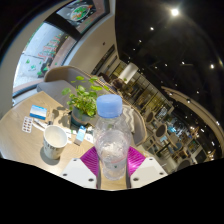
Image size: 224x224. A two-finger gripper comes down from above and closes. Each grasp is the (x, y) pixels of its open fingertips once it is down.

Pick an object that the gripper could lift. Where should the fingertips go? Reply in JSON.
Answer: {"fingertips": [[42, 144], [66, 149]]}

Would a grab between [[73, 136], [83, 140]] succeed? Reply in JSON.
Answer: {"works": true}

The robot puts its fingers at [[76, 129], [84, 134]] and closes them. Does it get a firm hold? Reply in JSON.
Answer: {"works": false, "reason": "blocked"}

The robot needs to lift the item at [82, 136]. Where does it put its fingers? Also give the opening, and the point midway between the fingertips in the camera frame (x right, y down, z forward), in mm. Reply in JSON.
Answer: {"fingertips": [[74, 135], [83, 140]], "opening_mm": 57, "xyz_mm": [-184, 145, 440]}

